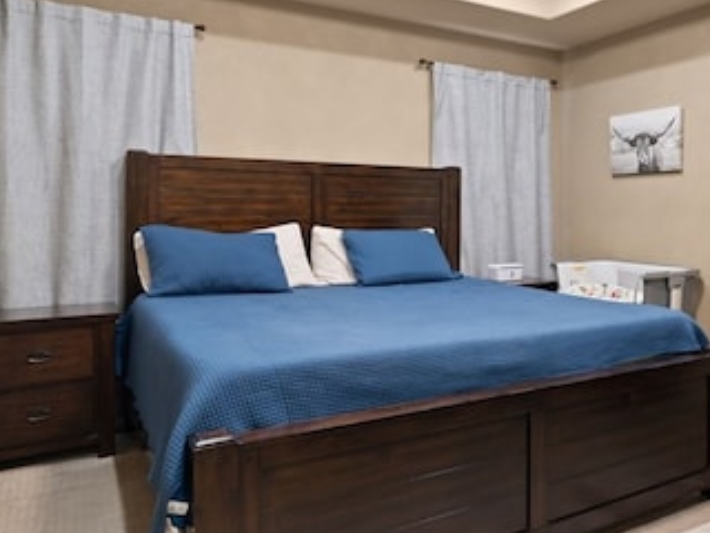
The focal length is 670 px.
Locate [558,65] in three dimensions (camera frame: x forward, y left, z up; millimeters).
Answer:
(4911, -1565, 1551)

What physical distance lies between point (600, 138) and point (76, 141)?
10.6 ft

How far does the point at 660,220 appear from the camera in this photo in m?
4.01

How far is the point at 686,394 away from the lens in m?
2.34

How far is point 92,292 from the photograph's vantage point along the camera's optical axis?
3710 mm

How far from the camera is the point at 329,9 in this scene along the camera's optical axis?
4.17 metres

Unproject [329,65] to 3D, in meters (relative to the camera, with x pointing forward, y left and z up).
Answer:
(4.20, 0.14, 1.25)

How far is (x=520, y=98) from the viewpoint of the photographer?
4.67 m

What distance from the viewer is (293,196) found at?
4007 mm

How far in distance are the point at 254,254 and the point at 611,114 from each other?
8.61 ft

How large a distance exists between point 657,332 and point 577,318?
0.99 feet

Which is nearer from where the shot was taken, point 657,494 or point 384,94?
point 657,494

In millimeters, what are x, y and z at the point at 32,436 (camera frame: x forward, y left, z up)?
(3256, 1315, -698)

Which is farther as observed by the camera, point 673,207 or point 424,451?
point 673,207

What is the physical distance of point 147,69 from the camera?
3742 mm

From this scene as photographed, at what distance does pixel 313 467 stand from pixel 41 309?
2.14 m

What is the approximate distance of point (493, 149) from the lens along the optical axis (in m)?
4.60

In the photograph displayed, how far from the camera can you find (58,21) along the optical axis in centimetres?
357

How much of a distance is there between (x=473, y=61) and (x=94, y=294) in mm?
2785

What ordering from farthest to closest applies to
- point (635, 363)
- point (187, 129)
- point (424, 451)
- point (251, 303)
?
point (187, 129) > point (251, 303) > point (635, 363) > point (424, 451)

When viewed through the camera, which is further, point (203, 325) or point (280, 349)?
point (203, 325)

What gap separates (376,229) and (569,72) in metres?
2.09

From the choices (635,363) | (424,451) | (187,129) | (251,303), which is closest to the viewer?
(424,451)
